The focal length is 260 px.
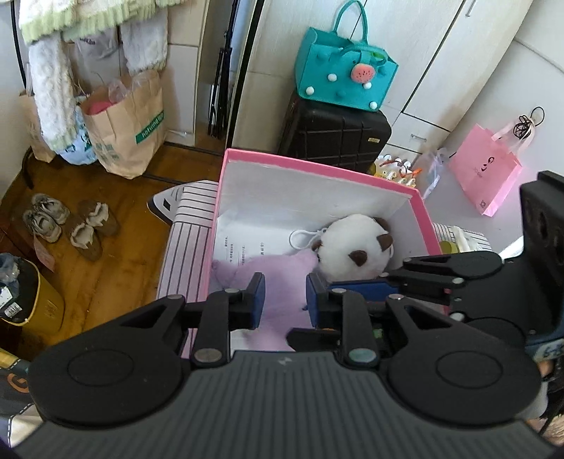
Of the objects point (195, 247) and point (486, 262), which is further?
point (195, 247)

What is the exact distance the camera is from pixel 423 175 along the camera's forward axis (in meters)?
1.18

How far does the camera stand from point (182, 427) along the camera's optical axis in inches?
1.33

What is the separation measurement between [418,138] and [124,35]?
4.358 feet

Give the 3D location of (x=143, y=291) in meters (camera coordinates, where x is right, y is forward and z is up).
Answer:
(-0.496, 0.816, -0.259)

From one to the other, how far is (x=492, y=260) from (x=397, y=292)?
7.6 centimetres

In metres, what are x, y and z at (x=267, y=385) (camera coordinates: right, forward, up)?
(-0.004, 0.048, -0.035)

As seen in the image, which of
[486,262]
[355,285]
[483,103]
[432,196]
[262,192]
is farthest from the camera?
[432,196]

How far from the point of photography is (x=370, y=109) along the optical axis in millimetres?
806

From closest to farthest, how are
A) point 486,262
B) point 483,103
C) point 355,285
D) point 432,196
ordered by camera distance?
point 486,262, point 355,285, point 483,103, point 432,196

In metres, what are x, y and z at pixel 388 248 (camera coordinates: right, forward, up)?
(0.107, 0.253, -0.031)

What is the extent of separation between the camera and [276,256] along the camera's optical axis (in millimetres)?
243

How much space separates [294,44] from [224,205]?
0.76 meters

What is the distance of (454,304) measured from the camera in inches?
4.62

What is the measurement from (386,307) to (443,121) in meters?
1.27

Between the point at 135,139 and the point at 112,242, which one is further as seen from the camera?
the point at 112,242

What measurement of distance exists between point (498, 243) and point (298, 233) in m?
0.94

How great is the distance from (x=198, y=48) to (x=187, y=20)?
131 millimetres

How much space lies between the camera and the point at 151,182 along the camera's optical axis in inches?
42.28

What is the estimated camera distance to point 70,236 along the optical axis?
0.78 metres

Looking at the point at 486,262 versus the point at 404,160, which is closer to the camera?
the point at 486,262

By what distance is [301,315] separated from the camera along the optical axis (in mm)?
219

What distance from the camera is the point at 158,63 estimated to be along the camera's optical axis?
0.79 meters
